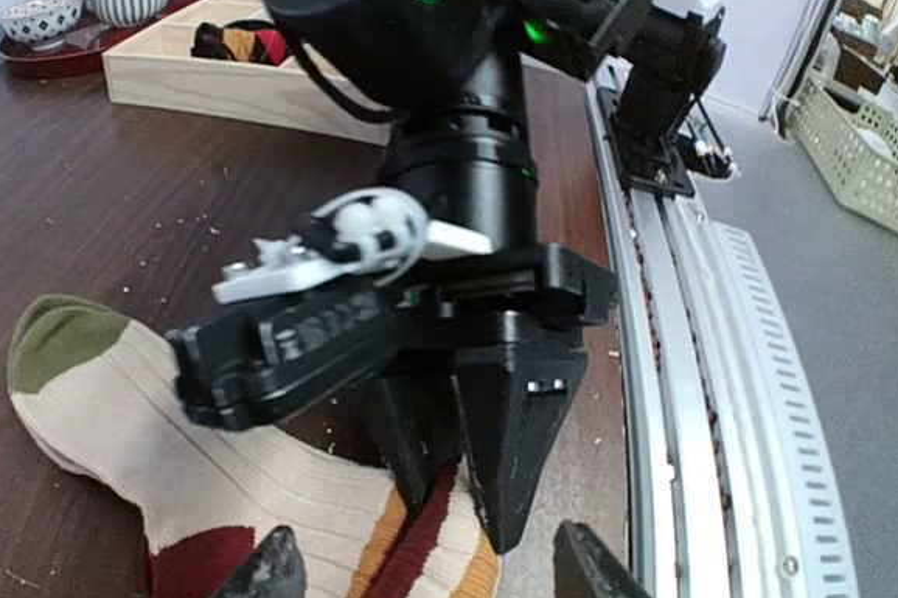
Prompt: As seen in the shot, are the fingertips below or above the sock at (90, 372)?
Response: Below

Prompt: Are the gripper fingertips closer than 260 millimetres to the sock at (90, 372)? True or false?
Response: True

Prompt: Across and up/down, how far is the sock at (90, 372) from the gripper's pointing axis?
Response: 156 millimetres left and 37 millimetres down

